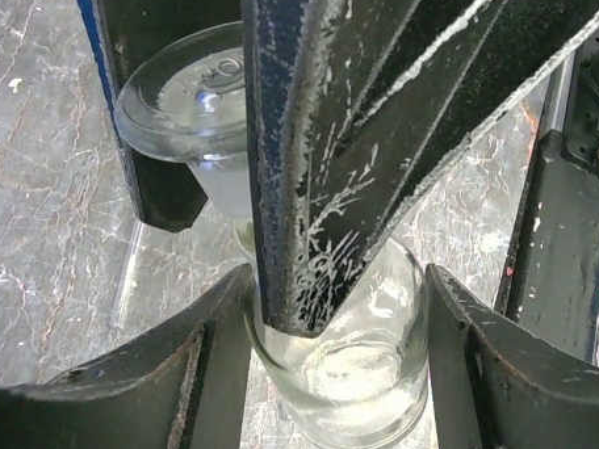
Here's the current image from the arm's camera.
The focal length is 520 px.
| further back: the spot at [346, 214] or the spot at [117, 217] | The spot at [117, 217]. |
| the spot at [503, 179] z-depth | 393 millimeters. |
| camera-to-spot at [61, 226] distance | 315 millimeters. |
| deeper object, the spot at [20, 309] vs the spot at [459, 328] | The spot at [20, 309]. |
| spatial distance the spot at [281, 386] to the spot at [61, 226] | 233 millimeters. |
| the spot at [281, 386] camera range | 128 millimeters. |
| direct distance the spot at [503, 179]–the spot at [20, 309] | 337 millimeters. |
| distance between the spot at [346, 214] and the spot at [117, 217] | 269 millimeters. |
